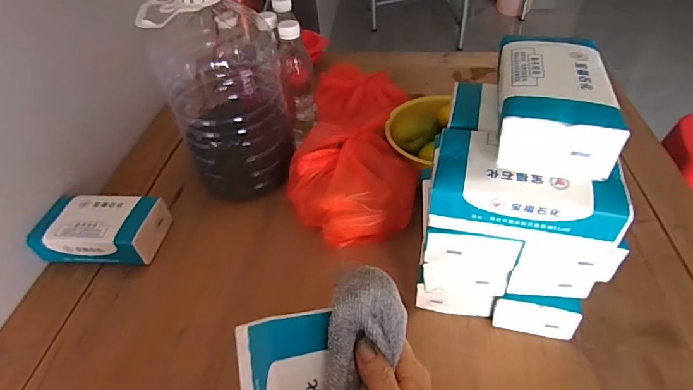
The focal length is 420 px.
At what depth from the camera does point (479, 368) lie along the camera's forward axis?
0.471 m

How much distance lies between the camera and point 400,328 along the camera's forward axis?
0.326 m

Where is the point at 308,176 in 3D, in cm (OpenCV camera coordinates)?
(-5.2, -2.7, 59.3)

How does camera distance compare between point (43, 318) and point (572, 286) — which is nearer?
point (572, 286)

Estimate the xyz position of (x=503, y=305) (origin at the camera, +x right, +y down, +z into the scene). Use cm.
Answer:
(18.0, 12.6, 47.6)

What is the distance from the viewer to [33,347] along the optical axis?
0.545m

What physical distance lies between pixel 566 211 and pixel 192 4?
48.9 centimetres

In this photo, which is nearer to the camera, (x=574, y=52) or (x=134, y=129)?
(x=574, y=52)

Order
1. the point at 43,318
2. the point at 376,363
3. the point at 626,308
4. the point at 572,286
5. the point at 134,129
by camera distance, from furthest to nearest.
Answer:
1. the point at 134,129
2. the point at 43,318
3. the point at 626,308
4. the point at 572,286
5. the point at 376,363

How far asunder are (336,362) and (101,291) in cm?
43.8

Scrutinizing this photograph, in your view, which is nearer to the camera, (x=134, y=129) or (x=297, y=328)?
(x=297, y=328)

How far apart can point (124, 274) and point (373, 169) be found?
1.246 feet

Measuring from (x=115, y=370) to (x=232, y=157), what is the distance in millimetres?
306

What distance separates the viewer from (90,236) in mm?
603

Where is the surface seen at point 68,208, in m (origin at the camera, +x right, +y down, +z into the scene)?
(-0.405, 0.019, 0.638)

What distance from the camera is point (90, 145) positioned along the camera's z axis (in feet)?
2.475

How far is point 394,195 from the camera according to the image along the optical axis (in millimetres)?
590

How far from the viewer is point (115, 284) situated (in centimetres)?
60.4

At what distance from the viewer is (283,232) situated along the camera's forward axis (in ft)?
2.095

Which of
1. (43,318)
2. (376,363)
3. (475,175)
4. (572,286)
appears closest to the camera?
(376,363)

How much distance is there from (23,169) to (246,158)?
325 mm

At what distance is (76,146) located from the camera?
730 mm

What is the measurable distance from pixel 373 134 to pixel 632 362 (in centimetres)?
43.0
